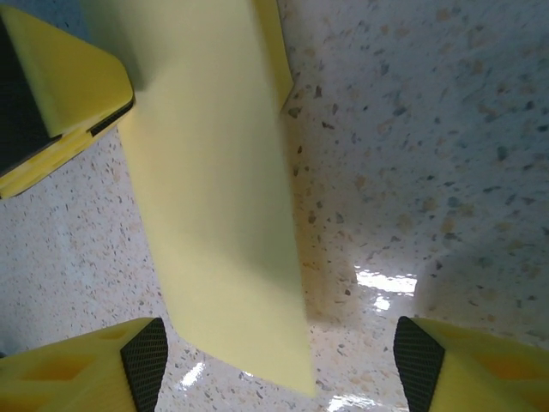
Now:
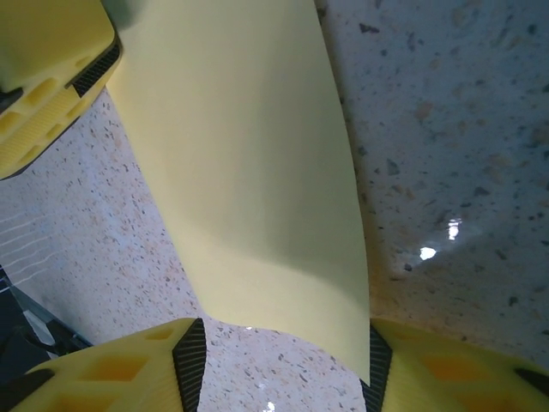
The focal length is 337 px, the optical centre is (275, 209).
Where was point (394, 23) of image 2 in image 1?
[343, 125]
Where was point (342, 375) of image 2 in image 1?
[292, 390]
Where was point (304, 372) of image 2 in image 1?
[261, 389]
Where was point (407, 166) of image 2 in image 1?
[348, 218]
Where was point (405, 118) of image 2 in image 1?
[348, 185]
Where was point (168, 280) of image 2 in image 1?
[142, 303]
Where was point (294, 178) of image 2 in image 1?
[268, 220]
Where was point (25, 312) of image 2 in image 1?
out of view
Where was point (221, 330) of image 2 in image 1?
[187, 351]
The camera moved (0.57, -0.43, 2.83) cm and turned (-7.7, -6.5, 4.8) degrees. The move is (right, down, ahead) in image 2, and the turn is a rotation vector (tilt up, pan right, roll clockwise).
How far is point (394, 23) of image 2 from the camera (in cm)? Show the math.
In image 1: (343, 125)
Lens distortion: small
Corrected for the turn = (343, 125) rotated by (7.7, 6.5, -4.8) degrees = (378, 64)
Parallax in y = 64 - 23 = 41 px
Pixels from centre = 64 - 209 = -145 px
Depth = (focal length * move down - pixels from centre * move ahead) / parallax = (337 * (-0.43) - (-145) * 2.83) / 41 = (-144.91 - (-410.35)) / 41 = 265.44 / 41 = 6.5 cm
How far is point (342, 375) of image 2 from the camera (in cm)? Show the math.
In image 1: (292, 390)
Lens distortion: small
Corrected for the turn = (292, 390) rotated by (7.7, 6.5, -4.8) degrees = (341, 334)
Parallax in y = 334 - 375 = -41 px
Pixels from centre = 334 - 209 = 125 px
Depth = (focal length * move down - pixels from centre * move ahead) / parallax = (337 * (-0.43) - 125 * 2.83) / (-41) = (-144.91 - 353.75) / (-41) = -498.66 / (-41) = 12.2 cm
